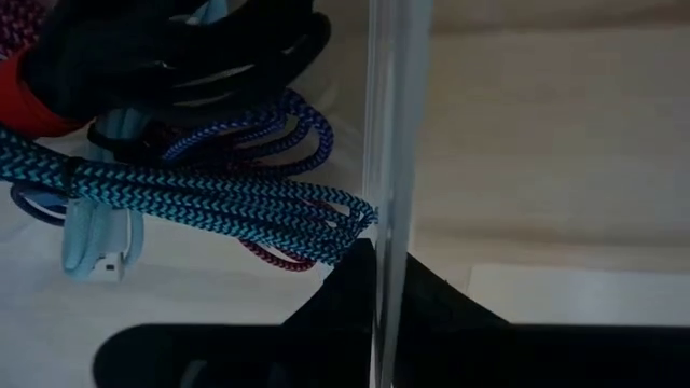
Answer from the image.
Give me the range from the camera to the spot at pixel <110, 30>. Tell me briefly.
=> 8.8cm, roughly.
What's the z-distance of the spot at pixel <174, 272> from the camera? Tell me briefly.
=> Close to 18.9cm.
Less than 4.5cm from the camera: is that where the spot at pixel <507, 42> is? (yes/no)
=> No
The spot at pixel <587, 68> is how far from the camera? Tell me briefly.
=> Estimated at 10.3cm.
